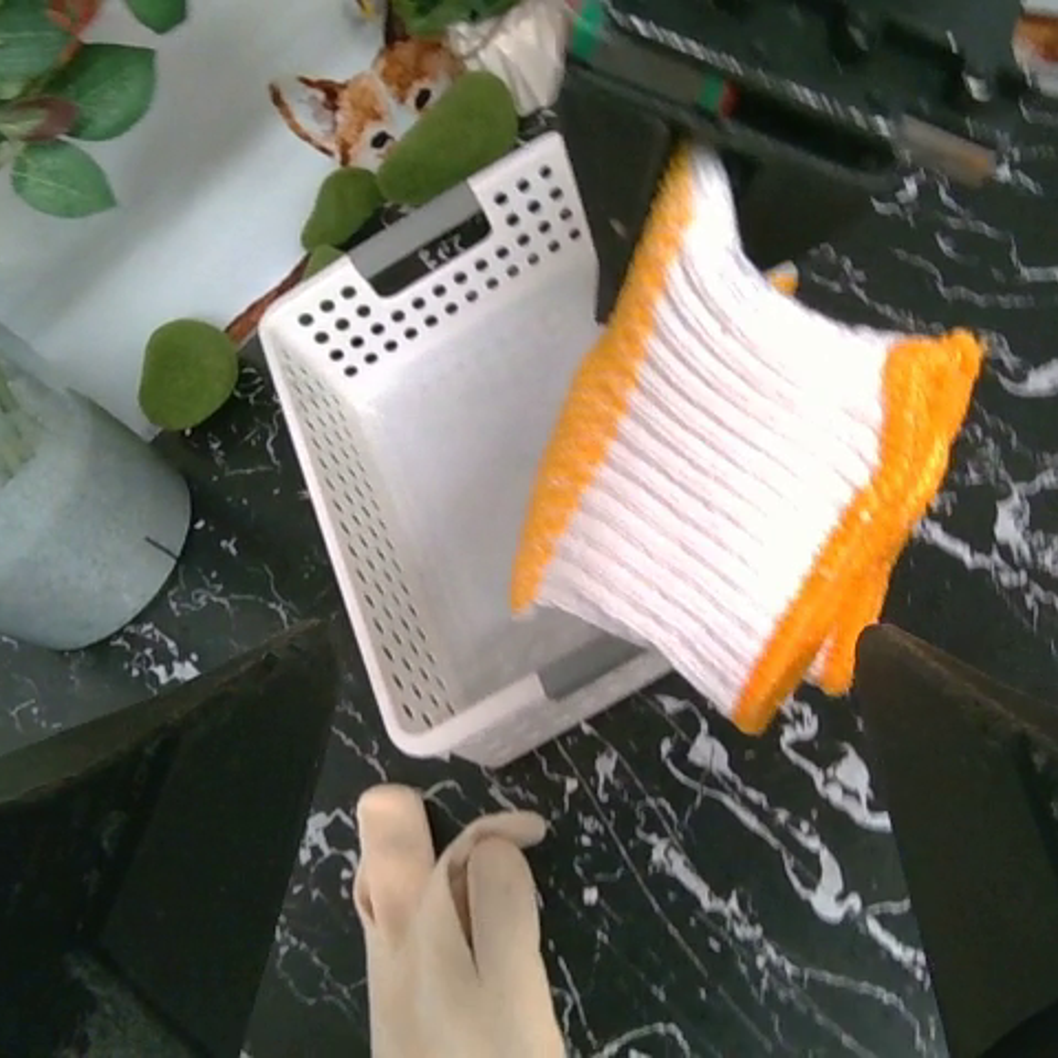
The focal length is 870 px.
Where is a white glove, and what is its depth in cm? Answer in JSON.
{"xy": [457, 979], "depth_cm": 35.2}
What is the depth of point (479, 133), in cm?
60.8
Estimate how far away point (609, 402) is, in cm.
17.7
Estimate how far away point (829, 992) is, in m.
0.332
